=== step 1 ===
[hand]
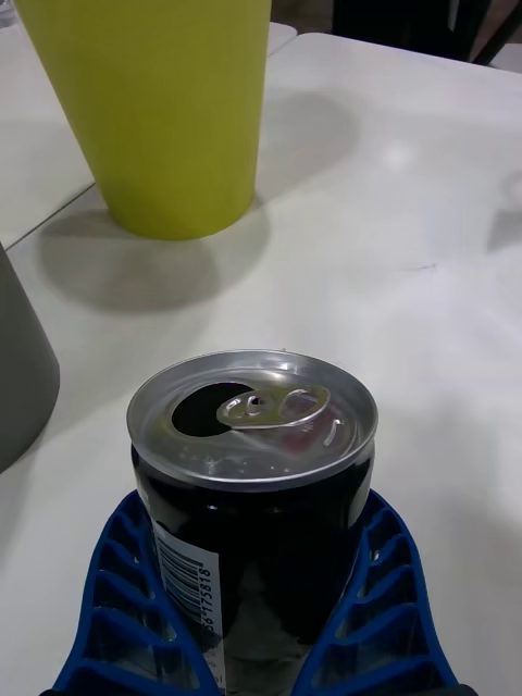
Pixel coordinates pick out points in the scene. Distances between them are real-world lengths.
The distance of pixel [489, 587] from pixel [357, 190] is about 15.0 inches.
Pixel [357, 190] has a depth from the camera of 18.2 inches.
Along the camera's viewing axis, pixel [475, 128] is 21.3 inches out.
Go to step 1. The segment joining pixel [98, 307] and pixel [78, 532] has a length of 7.3 inches.
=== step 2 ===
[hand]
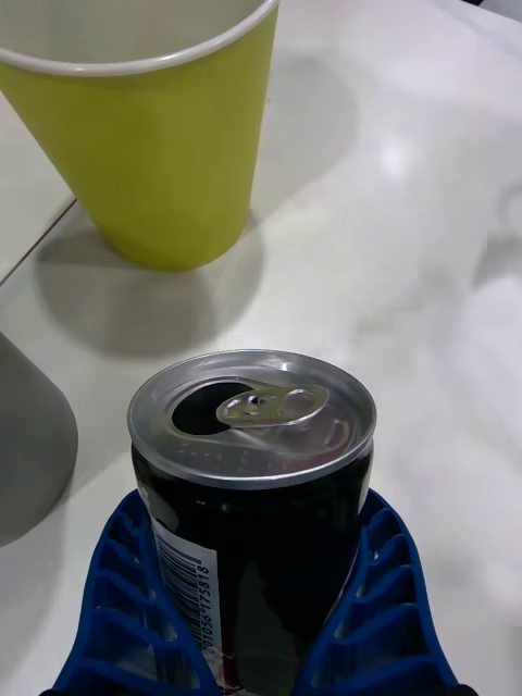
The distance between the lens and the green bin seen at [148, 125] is 9.7 inches.
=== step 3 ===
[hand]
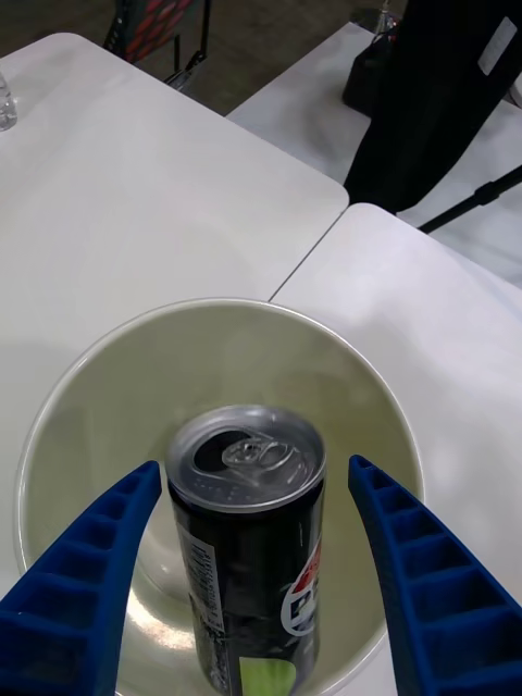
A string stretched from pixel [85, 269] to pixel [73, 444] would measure 13.6 inches.
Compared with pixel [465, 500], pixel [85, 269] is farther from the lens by 2.7 inches.
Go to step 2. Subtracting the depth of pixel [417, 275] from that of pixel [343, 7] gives 5.8 inches.
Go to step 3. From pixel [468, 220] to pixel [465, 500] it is 70.0 inches.
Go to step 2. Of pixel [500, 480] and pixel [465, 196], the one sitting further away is pixel [465, 196].
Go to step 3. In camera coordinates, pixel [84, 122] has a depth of 25.5 inches.
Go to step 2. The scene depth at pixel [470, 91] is 20.8 inches.
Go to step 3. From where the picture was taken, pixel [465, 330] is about 22.3 inches away.
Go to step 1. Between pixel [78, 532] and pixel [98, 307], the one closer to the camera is pixel [78, 532].
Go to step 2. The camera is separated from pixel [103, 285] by 16.5 inches.
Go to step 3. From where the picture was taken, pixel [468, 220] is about 75.1 inches away.
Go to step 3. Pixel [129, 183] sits 23.8 inches from the camera.
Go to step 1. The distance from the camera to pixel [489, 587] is 9.5 inches.
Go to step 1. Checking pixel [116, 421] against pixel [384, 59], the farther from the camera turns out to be pixel [384, 59].
